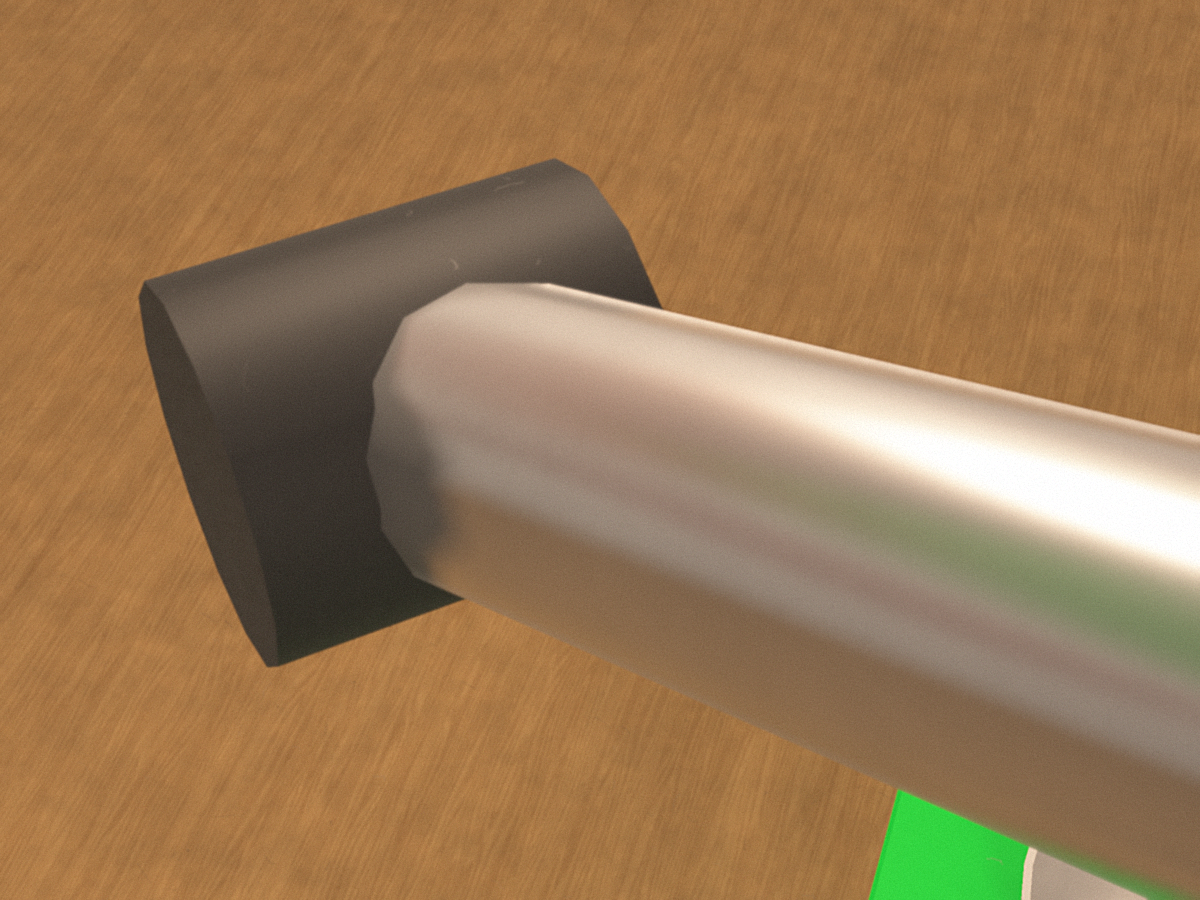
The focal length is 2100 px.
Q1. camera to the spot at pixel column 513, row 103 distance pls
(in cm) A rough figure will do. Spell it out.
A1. Two hundred forty-two centimetres.

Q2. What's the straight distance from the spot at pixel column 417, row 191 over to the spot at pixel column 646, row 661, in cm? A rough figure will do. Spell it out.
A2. Two hundred centimetres.

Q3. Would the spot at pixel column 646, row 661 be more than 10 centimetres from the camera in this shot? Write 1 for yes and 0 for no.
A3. 1

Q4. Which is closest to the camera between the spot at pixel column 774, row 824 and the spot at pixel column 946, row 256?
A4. The spot at pixel column 774, row 824.

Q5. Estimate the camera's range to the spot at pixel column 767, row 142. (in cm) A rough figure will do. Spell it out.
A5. Two hundred thirty-seven centimetres.

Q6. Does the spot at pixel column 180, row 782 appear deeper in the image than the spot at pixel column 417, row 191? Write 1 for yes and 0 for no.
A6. 0

